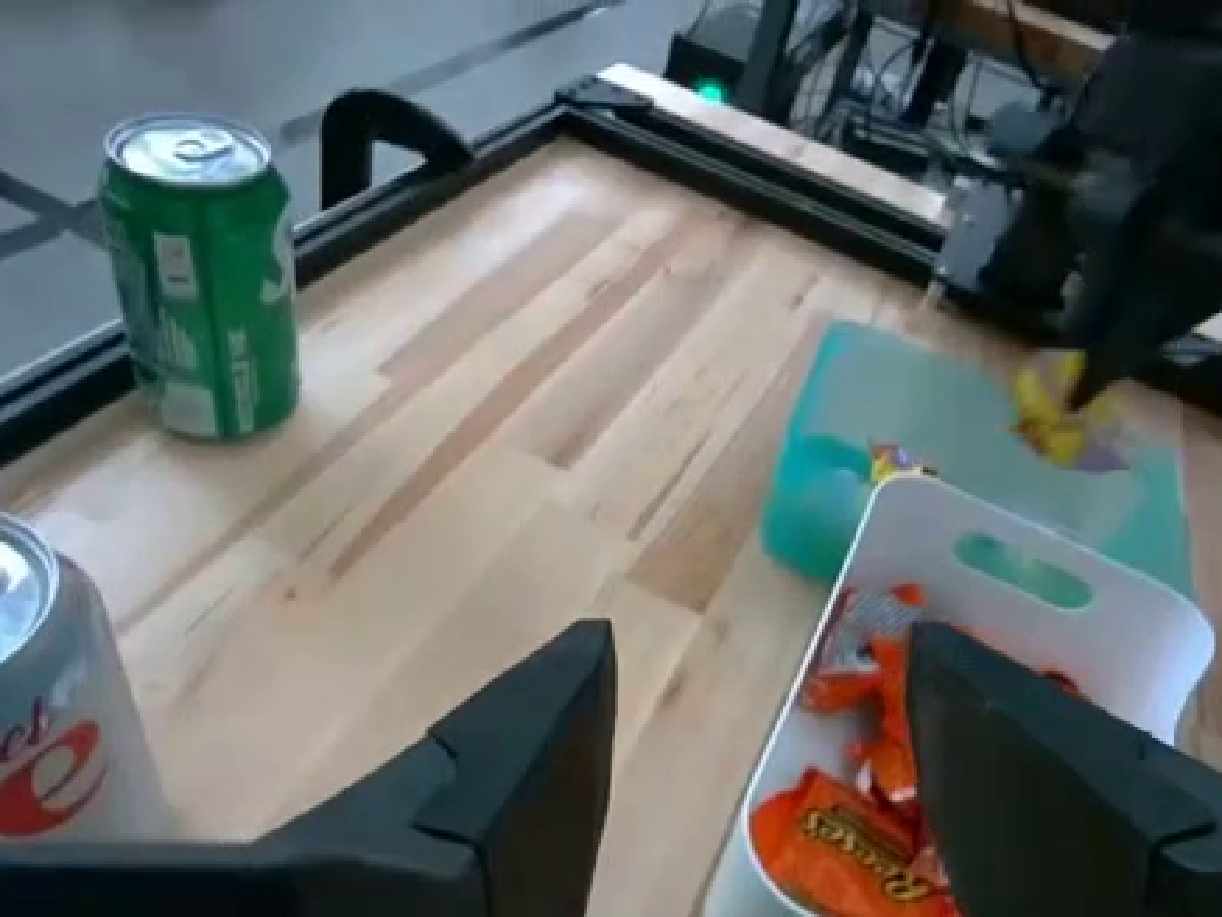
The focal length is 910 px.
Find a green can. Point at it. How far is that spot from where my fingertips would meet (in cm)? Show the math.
Where the fingertips would meet: pixel (772, 669), depth ≈ 11.0 cm
Green can: pixel (194, 194), depth ≈ 31.5 cm
Ahead = object depth − fingertip depth = 31.5 − 11.0 = 20.5 cm
Right of the fingertips ≈ -18.3 cm
Down from the fingertips ≈ -13.0 cm
Straight-line distance = √(ahead² + right² + down²) = √(20.5² + (-18.3)² + (-13.0)²) = 30.4 cm
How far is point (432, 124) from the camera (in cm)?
56.7
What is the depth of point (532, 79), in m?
3.04
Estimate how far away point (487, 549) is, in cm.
39.1
